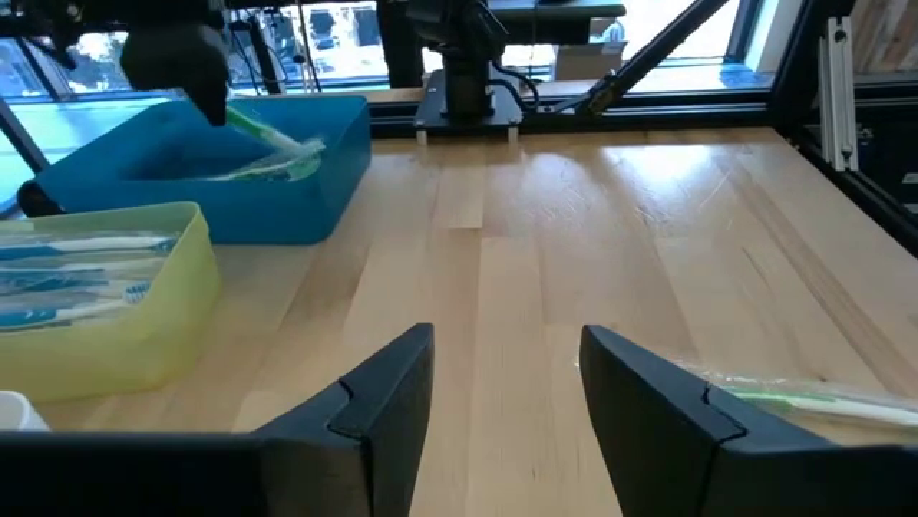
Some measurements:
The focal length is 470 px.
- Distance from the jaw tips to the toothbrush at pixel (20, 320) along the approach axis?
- Approx. 14.8cm.
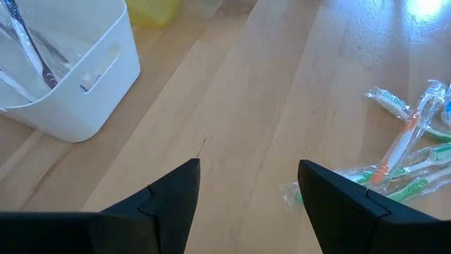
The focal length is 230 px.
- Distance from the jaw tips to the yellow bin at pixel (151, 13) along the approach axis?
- Approx. 24.1cm.
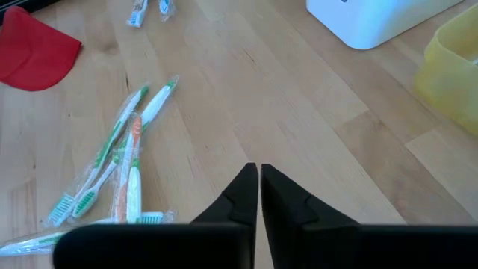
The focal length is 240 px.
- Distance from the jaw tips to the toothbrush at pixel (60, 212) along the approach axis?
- Approx. 10.8cm.
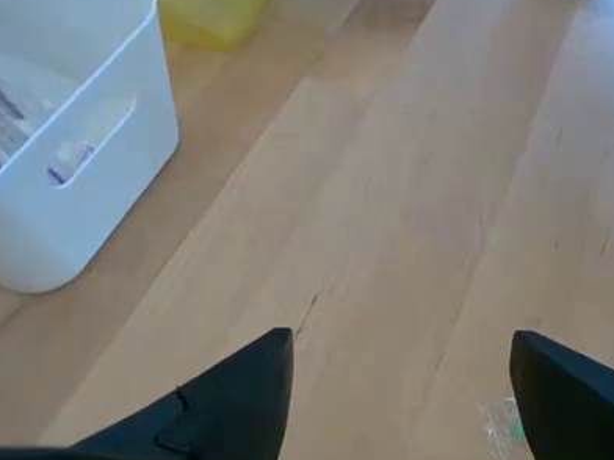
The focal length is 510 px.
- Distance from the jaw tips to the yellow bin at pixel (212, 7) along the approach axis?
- Approx. 24.2cm.
